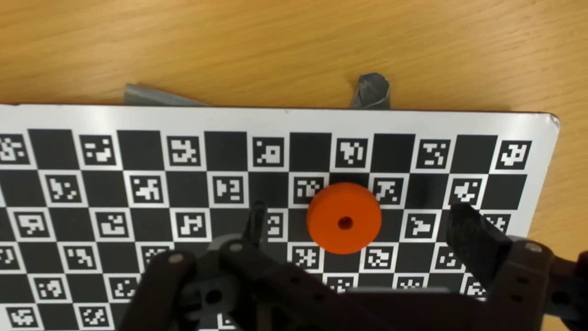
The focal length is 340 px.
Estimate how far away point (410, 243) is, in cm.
18.2
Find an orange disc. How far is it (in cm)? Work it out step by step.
Location: (343, 216)
Endpoints: (307, 218), (381, 218)
Size in the image = 381 − 307 = 74 px
Real size ≈ 3.6 cm
Depth = focal length × real size / size in the image = 340 × 3.6 / 74 = 16.5 cm
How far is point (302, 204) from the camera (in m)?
0.172
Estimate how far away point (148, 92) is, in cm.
16.6
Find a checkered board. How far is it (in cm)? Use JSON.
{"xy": [133, 180], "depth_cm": 16.5}
